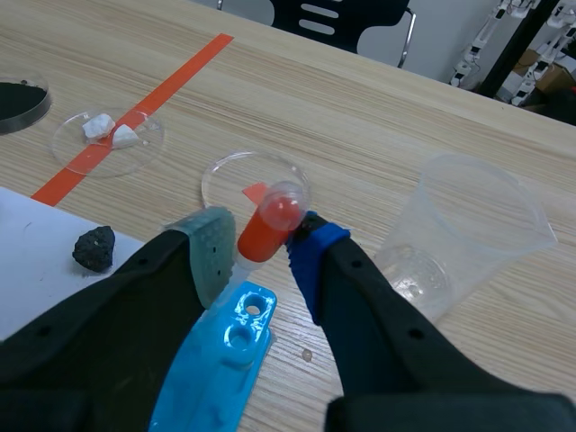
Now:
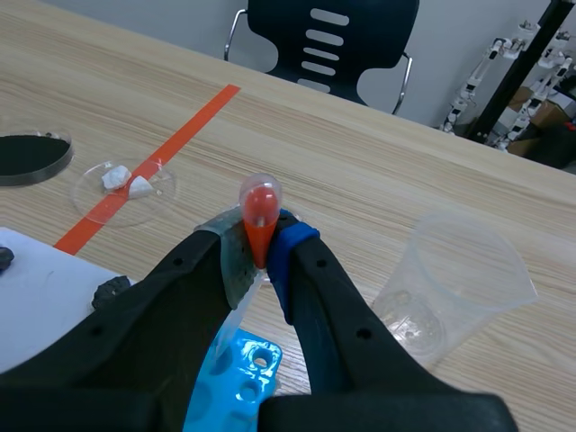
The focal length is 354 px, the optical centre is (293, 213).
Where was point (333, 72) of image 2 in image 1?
[332, 31]
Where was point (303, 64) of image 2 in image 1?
[301, 22]
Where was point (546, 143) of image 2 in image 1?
[551, 109]
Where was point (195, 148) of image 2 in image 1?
[185, 98]
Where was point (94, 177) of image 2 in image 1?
[74, 126]
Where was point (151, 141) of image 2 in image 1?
[137, 91]
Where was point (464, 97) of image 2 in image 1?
[468, 60]
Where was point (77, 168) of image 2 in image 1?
[56, 117]
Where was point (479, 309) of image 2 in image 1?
[492, 252]
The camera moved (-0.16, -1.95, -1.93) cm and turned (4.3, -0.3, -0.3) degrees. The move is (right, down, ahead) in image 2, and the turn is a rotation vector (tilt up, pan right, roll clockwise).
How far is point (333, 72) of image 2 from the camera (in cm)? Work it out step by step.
Match in image 1: (332, 31)
Lens distortion: small
Without the rotation = (332, 31) rotated by (-4.3, 0.3, 0.3) degrees = (333, 64)
Parallax in y = 64 - 72 = -8 px, too small to triangulate
Depth ≈ 107.0 cm
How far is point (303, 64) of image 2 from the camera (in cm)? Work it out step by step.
Match in image 1: (301, 22)
Lens distortion: small
Without the rotation = (301, 22) rotated by (-4.3, 0.3, 0.3) degrees = (303, 55)
Parallax in y = 55 - 64 = -9 px, too small to triangulate
Depth ≈ 108.0 cm
